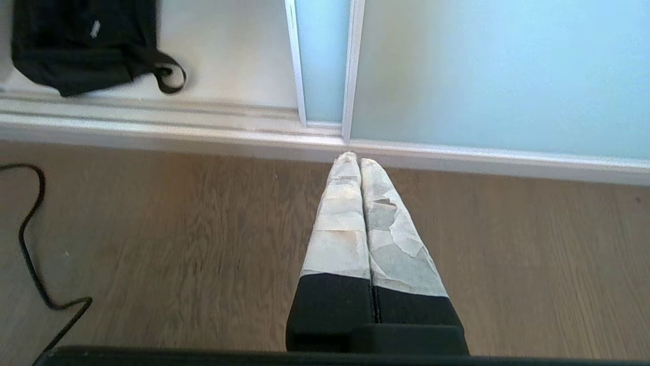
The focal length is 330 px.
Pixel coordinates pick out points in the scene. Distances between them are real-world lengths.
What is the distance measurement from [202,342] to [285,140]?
0.453m

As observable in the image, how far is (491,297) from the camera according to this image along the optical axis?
0.690 m

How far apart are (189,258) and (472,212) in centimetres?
65.1

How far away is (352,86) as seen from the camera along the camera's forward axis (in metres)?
0.575

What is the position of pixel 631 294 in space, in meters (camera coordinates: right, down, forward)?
(0.658, 0.238, 0.700)

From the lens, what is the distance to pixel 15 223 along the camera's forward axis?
732 mm

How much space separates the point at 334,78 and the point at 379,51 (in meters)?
0.129

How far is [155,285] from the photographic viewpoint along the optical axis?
683 millimetres

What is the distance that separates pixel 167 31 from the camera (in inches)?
34.45

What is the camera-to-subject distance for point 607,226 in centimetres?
76.9

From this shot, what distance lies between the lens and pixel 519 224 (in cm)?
76.0

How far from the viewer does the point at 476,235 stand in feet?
2.447

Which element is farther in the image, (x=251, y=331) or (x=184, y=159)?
(x=184, y=159)

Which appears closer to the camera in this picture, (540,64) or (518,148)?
(540,64)

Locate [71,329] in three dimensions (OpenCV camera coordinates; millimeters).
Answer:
(-511, 289, 645)

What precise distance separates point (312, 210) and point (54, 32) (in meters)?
0.752

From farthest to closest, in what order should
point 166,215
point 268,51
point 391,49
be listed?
point 268,51 → point 166,215 → point 391,49

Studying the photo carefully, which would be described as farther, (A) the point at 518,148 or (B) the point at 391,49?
(A) the point at 518,148

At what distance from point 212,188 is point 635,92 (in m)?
0.846

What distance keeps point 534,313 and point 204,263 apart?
0.709 metres

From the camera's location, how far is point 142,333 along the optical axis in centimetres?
64.4

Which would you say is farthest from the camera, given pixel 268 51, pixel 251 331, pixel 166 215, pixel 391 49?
pixel 268 51

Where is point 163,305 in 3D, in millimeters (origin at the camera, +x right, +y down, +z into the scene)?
(-336, 248, 667)
